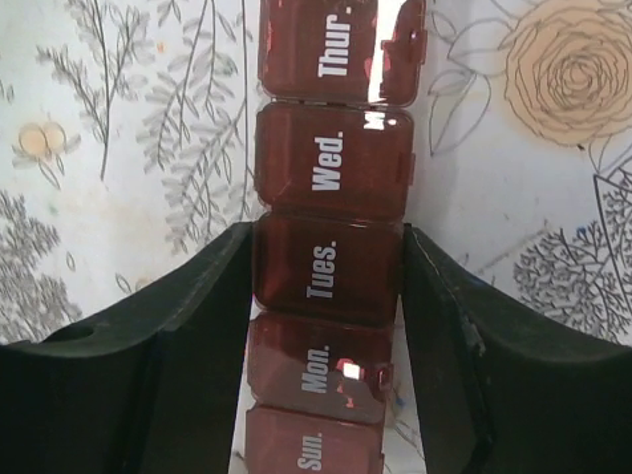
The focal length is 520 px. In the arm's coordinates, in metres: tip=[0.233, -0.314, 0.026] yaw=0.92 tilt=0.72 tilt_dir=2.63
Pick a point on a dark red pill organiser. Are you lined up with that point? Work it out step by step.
Dark red pill organiser: at (294, 449)
Where the gripper would land if lowered vertically: (327, 237)
Offset right in the picture ≈ -0.006 m
Offset up in the picture ≈ -0.053 m
Picture right, in the arm's axes = (cos(yaw), sin(yaw)) = (cos(0.92), sin(0.92)) = (0.606, 0.796)
Picture up, in the arm's axes = (-sin(yaw), cos(yaw)) = (-0.796, 0.606)
Move = offset right × picture right + offset up × picture up = -0.006 × (0.606, 0.796) + (-0.053) × (-0.796, 0.606) = (0.039, -0.037) m
New position = tip + move = (0.233, -0.314) + (0.039, -0.037) = (0.272, -0.351) m
Length of the move = √(0.039² + (-0.037)²) = 0.054 m
Lined up (within 0.02 m)? 0.054 ≥ 0.02, so no
